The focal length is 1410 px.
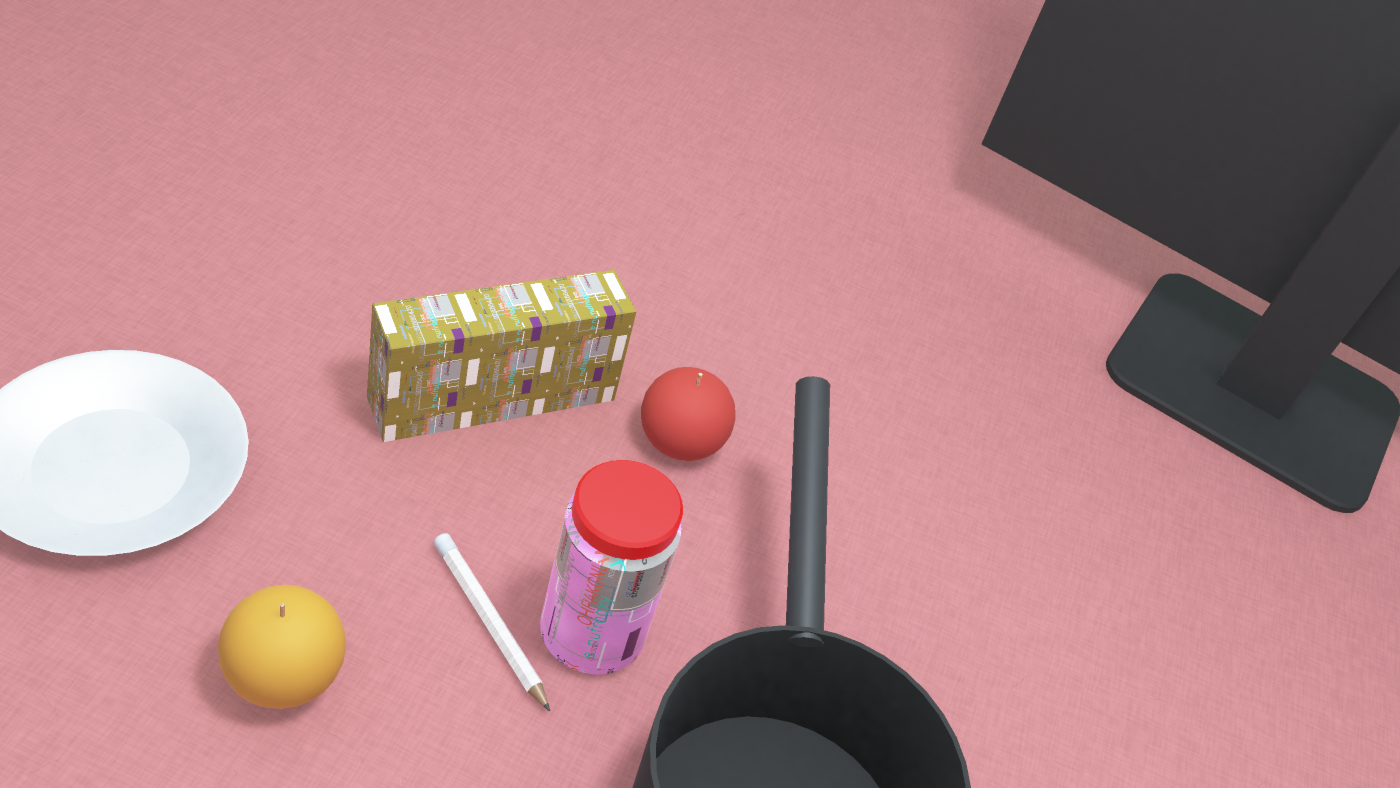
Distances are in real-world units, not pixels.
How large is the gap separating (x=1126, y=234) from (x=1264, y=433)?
239mm

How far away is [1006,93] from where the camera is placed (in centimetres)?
111.5

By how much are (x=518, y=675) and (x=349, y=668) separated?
0.096 meters

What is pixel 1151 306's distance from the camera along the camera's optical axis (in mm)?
1176

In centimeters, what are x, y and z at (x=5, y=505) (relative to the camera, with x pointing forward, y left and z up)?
(81.7, 40.1, -6.4)

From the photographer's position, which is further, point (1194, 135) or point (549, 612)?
point (1194, 135)

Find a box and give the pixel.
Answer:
[496, 353]

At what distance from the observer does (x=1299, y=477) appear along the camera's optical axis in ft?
3.522

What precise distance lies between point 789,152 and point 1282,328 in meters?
0.428

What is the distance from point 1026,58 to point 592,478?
54.0 cm

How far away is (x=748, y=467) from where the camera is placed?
0.976 metres

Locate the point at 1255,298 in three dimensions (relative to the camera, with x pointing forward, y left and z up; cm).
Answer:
(123.1, -48.4, 8.3)

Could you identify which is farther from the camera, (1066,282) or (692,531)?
(1066,282)

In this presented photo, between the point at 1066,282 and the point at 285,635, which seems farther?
the point at 1066,282

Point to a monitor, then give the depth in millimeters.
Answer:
(1246,196), 1054 millimeters

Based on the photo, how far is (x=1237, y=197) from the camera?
1059mm

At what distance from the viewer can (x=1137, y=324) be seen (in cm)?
115.6

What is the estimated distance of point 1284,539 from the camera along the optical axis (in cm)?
104.0

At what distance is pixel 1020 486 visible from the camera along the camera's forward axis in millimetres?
1019
